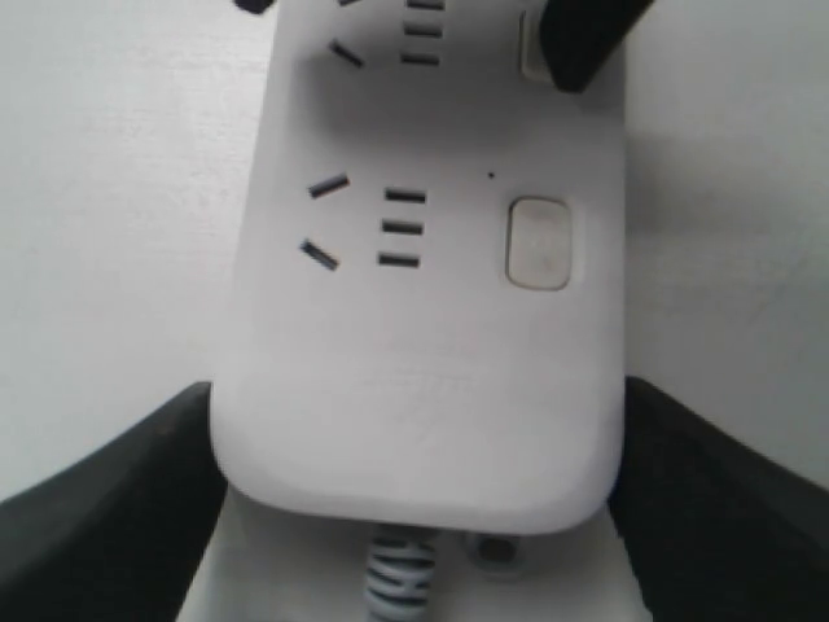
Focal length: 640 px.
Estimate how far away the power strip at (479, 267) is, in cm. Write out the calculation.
Actual span ≈ 6.9 cm
Opposite edges: (236, 267), (623, 267)
Apparent span = 623 − 236 = 387 px
Depth = focal length × actual span ÷ apparent span = 640 × 6.9 ÷ 387 = 11.4 cm
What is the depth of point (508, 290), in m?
0.11
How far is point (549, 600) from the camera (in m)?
0.13
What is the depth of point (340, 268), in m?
0.11
